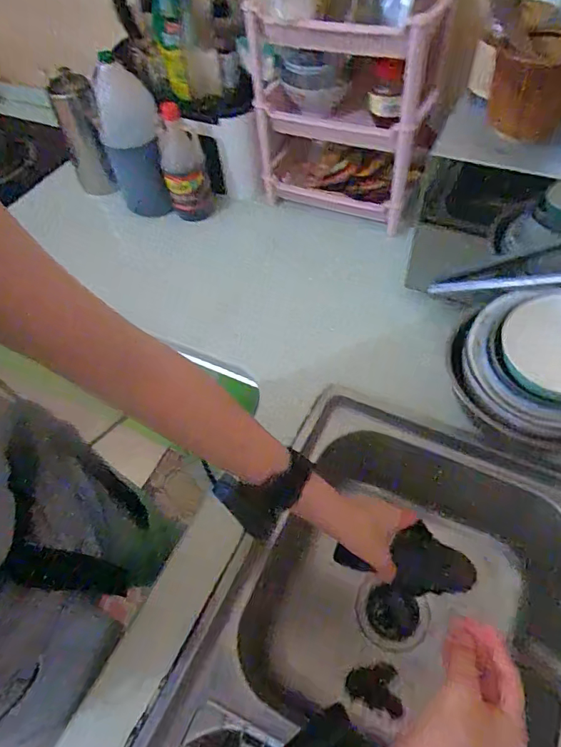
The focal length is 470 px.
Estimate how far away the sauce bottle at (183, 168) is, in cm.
92.8
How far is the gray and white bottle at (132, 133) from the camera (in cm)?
94.5
